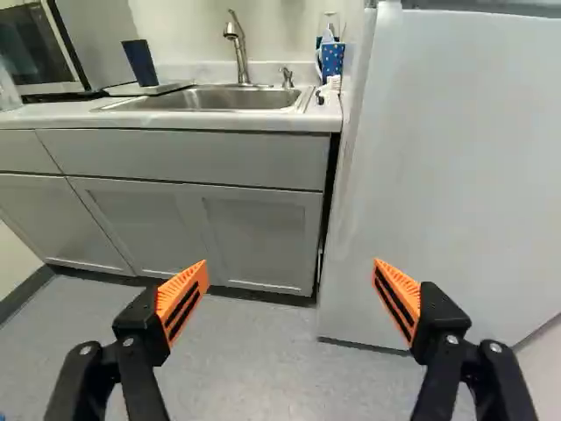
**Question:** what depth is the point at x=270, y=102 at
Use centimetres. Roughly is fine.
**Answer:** About 88 cm.

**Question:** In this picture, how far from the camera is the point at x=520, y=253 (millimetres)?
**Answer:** Its depth is about 470 mm.

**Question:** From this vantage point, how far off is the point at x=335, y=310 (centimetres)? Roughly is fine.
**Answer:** I'd estimate 71 cm.

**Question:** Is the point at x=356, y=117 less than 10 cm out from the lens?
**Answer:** no

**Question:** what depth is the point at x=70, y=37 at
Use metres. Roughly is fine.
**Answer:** The camera is 0.62 m from the point at x=70, y=37.

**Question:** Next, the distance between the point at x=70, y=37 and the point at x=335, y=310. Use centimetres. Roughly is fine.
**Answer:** 124 cm

